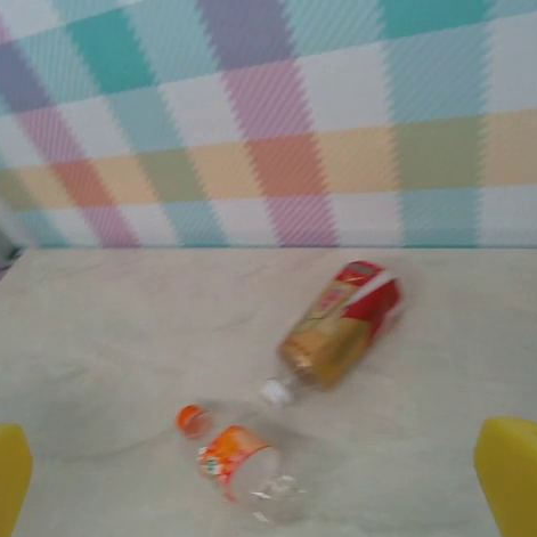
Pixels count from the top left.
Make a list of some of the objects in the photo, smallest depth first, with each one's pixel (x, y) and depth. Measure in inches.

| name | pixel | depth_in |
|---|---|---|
| clear plastic bottle | [244, 466] | 15.2 |
| clear plastic bottle | [364, 299] | 18.0 |

